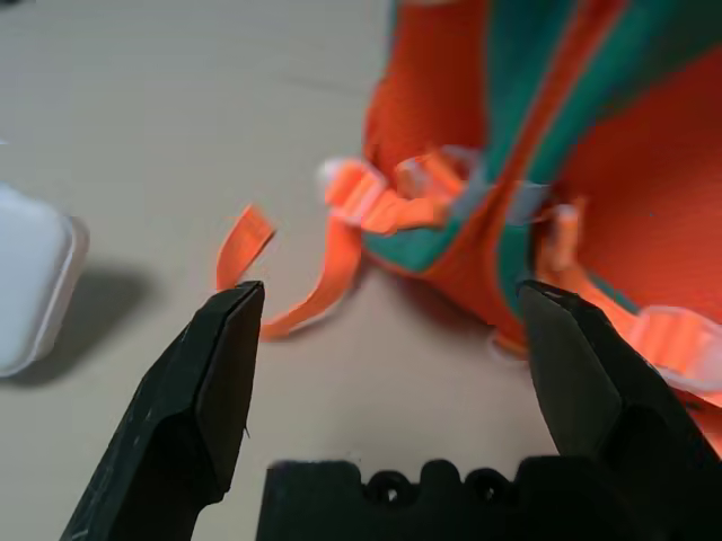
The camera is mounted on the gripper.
Straight-line distance, the spot at pixel (621, 98) to the backpack at (588, 148): 22 millimetres.
The distance from the camera to the backpack at (588, 148) minus the distance to the spot at pixel (133, 411) comes out to 91 millimetres.
The spot at pixel (128, 428) appears at a camera distance of 76 millimetres.
The spot at pixel (449, 36) has a depth from the camera of 189 millimetres.
The distance from the camera to the spot at pixel (676, 466) comes out to 66 millimetres.
